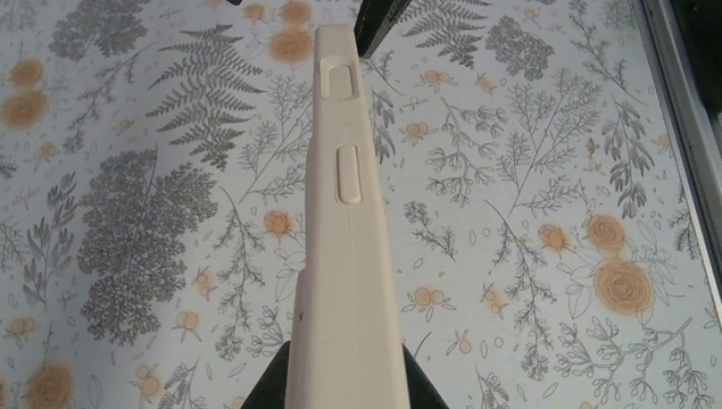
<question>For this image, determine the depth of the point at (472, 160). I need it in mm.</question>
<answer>From the viewpoint of this photo, the point at (472, 160) is 394 millimeters away.</answer>
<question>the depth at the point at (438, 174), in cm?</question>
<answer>The point at (438, 174) sits 38.8 centimeters from the camera.</answer>
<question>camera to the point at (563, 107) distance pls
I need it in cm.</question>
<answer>The depth of the point at (563, 107) is 41.8 centimeters.</answer>
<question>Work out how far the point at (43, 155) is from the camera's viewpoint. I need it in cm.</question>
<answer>The point at (43, 155) is at a depth of 38.8 centimeters.</answer>
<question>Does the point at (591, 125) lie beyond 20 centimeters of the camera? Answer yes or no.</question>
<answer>yes</answer>
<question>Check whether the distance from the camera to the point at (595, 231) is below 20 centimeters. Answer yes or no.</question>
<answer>no</answer>
